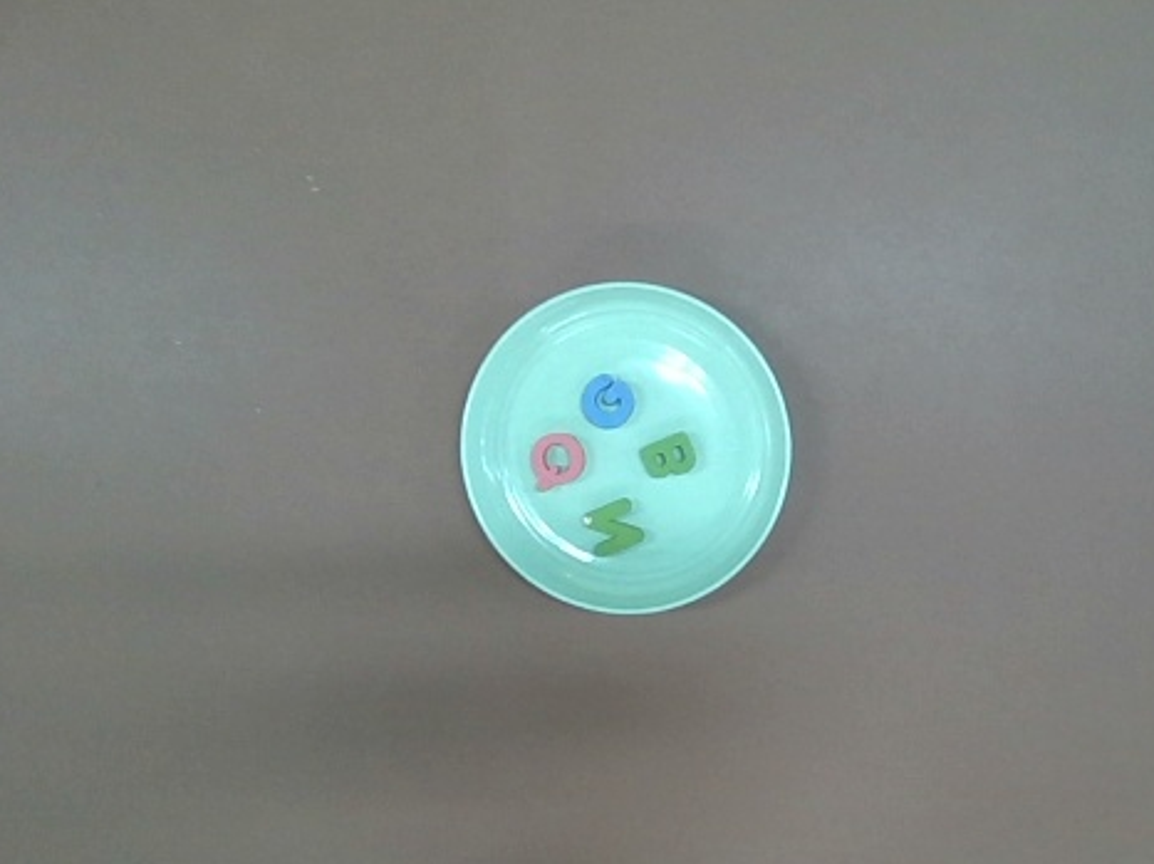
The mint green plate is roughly 198 mm across.
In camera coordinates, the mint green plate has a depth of 591 mm.
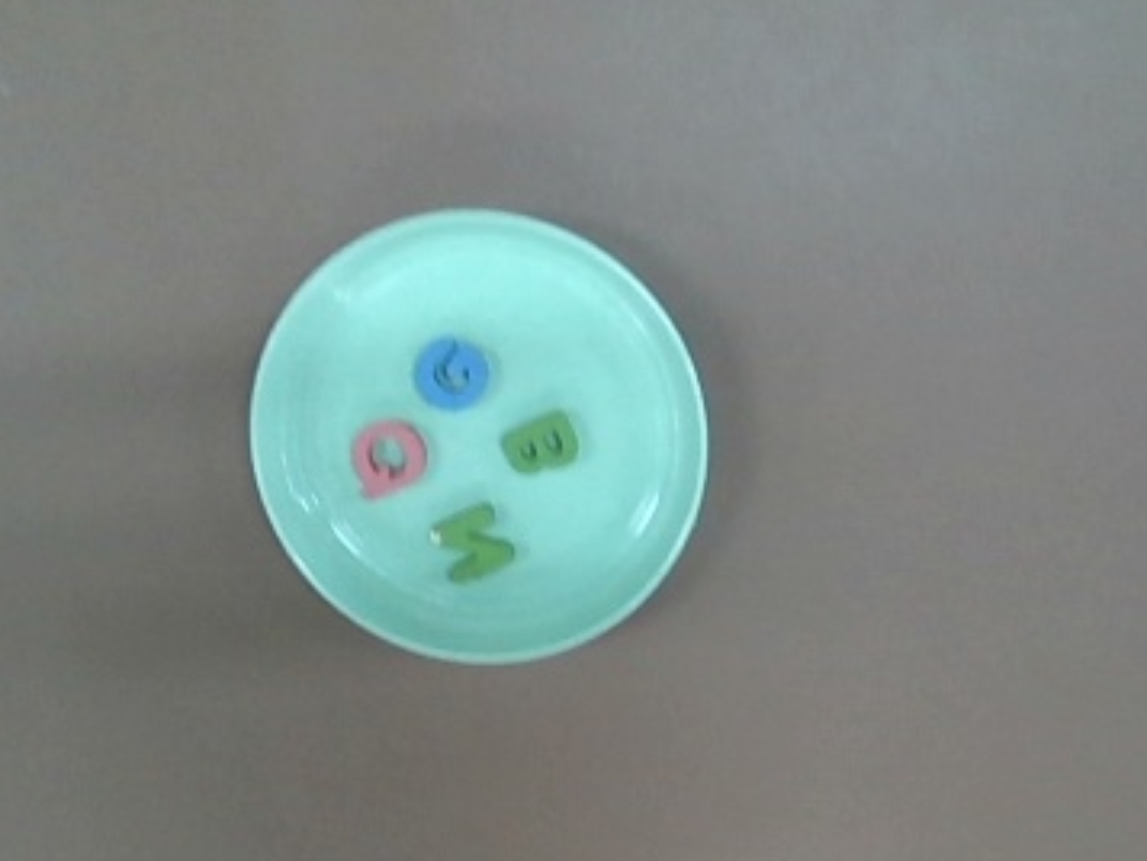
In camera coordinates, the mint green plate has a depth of 554 mm.
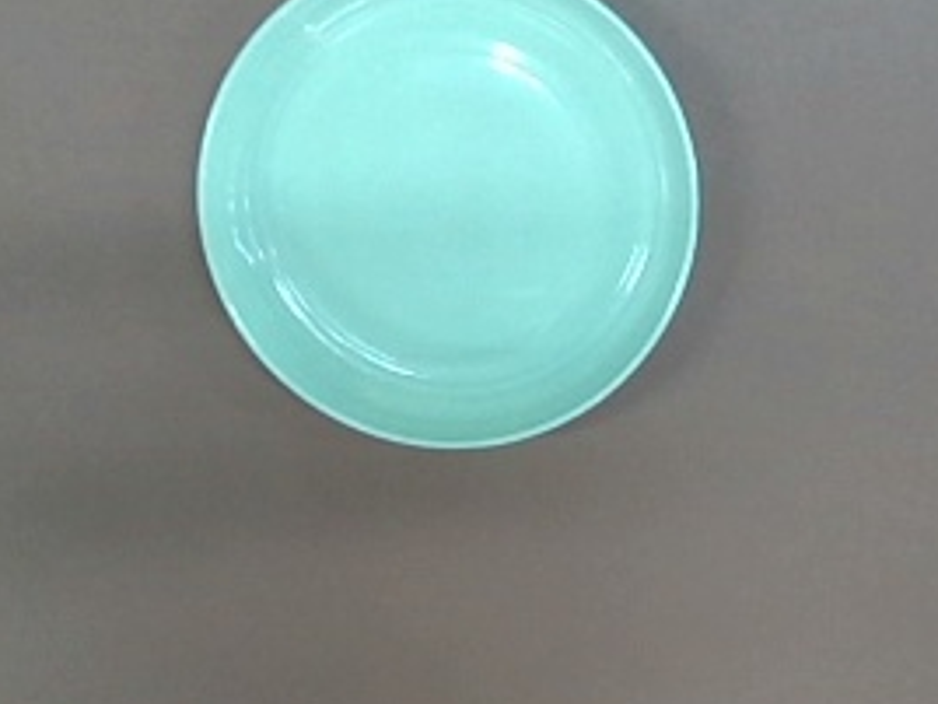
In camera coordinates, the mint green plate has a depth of 557 mm.
